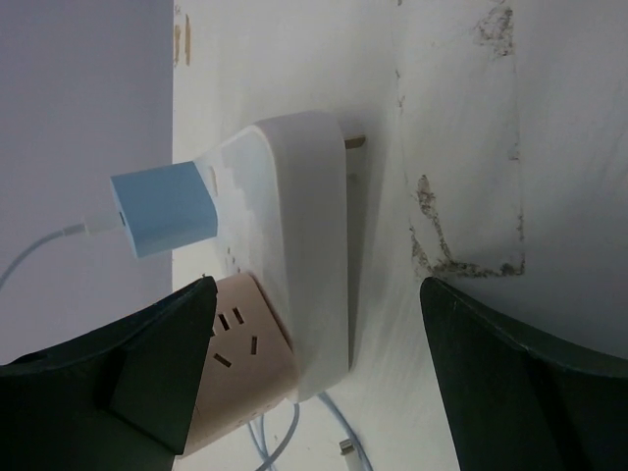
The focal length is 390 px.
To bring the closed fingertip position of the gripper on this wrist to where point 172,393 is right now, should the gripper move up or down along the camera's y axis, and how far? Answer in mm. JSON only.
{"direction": "down", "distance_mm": 24}

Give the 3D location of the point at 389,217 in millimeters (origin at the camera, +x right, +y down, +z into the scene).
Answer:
(28, -10, 161)

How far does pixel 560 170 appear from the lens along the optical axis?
0.110 meters

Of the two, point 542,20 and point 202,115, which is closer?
point 542,20

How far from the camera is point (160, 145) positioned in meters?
0.346

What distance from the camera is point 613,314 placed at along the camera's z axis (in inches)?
4.19

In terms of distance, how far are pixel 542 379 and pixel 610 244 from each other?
0.056m

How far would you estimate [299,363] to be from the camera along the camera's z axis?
161 millimetres

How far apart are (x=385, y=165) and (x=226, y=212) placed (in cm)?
7.7

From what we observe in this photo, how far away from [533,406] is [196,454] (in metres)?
0.441

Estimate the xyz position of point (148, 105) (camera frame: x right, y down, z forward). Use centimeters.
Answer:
(-14.7, -11.5, 32.5)

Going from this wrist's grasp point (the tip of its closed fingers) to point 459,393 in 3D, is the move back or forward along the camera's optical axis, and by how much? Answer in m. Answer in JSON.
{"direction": "back", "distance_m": 0.039}

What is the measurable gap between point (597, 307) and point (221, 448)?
354 mm

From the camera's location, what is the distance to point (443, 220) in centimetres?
14.2

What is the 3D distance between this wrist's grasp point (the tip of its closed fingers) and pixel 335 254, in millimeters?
16

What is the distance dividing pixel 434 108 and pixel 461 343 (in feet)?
0.266

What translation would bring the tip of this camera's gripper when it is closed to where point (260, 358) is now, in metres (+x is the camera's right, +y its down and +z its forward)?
(-0.023, 0.029, 0.005)

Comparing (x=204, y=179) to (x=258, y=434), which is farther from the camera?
(x=258, y=434)

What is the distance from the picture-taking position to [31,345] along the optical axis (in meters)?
0.355

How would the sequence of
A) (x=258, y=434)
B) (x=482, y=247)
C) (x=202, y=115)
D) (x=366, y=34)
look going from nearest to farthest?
1. (x=482, y=247)
2. (x=366, y=34)
3. (x=202, y=115)
4. (x=258, y=434)

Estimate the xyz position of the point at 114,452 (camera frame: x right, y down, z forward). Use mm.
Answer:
(-42, 43, 77)

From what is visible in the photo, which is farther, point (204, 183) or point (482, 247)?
point (204, 183)

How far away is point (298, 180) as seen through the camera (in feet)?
0.440

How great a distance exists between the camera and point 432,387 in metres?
0.159

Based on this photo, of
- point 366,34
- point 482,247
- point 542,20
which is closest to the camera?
point 542,20

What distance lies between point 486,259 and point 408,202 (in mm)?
37

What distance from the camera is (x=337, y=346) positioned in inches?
7.00
